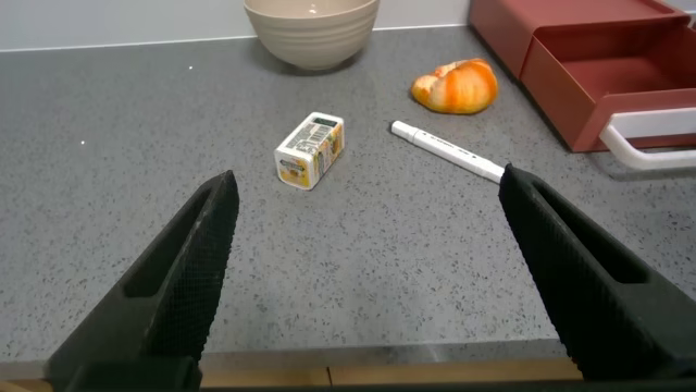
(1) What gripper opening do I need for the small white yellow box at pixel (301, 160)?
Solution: 5.2 cm.
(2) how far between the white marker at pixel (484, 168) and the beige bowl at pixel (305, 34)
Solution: 27.8 cm.
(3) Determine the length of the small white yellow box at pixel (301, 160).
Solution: 8.5 cm.
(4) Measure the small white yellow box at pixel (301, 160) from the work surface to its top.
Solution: 4.3 cm.
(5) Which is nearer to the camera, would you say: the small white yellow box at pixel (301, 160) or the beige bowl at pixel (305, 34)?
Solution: The small white yellow box.
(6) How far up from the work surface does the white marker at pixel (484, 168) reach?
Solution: 1.5 cm.
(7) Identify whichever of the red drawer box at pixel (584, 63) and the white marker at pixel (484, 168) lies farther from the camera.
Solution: The red drawer box.
